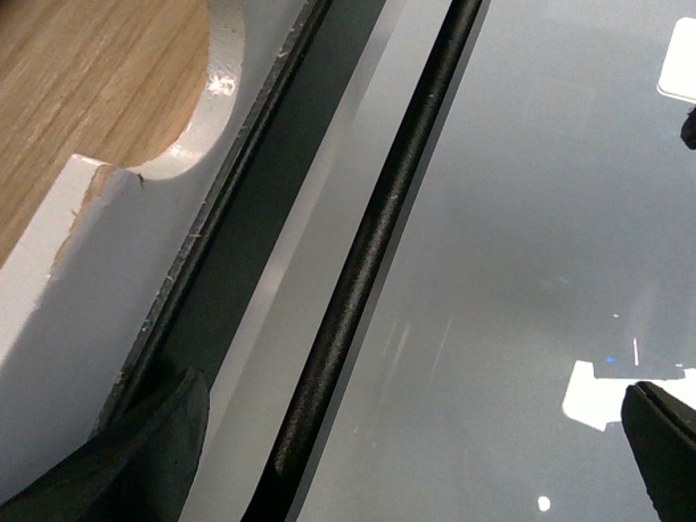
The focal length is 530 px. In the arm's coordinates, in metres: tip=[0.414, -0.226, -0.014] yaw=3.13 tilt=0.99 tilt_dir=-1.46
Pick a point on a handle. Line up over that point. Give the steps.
Handle: pixel (364, 262)
Spot straight below the gripper: (441, 479)
Gap right in the picture: about -0.007 m
Gap up in the picture: about 0.022 m
Picture right, in the arm's axes = (cos(yaw), sin(yaw)) = (cos(3.13), sin(3.13)) = (-1.000, 0.012)
Picture up, in the arm's axes = (-sin(yaw), cos(yaw)) = (-0.012, -1.000)
Move = gap right * picture right + gap up * picture up = -0.007 * (-1.000, 0.012) + 0.022 * (-0.012, -1.000) = (0.007, -0.022) m
Target = tip + move = (0.414, -0.226) + (0.007, -0.022) = (0.421, -0.248) m
Distance to move = sqrt(0.007^2 + (-0.022)^2) = 0.023 m
Lined up before the move (within 0.02 m)? 0.023 >= 0.02, so no
